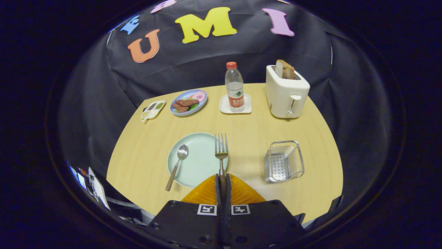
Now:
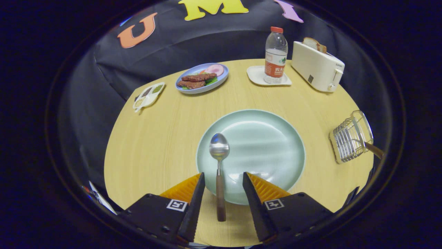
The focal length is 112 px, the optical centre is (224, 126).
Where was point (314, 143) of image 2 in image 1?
[246, 161]
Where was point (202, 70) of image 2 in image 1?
[191, 95]
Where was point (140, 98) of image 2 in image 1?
[147, 110]
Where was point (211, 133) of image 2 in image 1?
[180, 144]
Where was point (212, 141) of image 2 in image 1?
[179, 149]
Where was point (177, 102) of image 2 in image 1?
[170, 119]
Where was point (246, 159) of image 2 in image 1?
[193, 162]
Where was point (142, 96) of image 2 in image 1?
[148, 109]
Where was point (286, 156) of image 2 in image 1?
[217, 165]
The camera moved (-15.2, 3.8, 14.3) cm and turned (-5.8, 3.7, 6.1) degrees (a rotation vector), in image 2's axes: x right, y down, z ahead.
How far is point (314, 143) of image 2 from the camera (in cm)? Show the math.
Same point in image 1: (246, 161)
Lens distortion: too large to triangulate
Depth ≈ 19.5 cm
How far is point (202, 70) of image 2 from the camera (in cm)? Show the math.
Same point in image 1: (191, 95)
Lens distortion: too large to triangulate
Depth ≈ 42.1 cm
